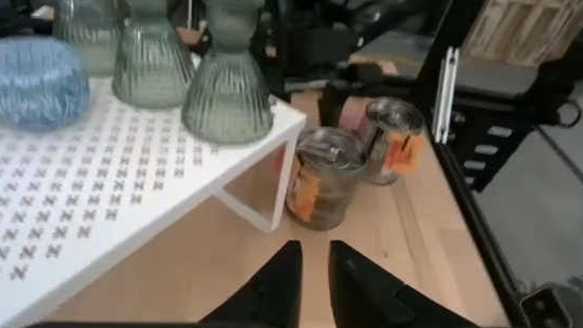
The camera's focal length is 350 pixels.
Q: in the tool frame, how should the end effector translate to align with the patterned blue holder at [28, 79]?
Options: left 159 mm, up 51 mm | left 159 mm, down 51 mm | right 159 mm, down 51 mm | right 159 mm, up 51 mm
left 159 mm, up 51 mm
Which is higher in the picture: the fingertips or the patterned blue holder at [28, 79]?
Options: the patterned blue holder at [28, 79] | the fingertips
the patterned blue holder at [28, 79]
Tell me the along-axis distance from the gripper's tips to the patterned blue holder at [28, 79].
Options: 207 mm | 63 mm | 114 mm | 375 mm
114 mm
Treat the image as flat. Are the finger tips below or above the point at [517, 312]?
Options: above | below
above
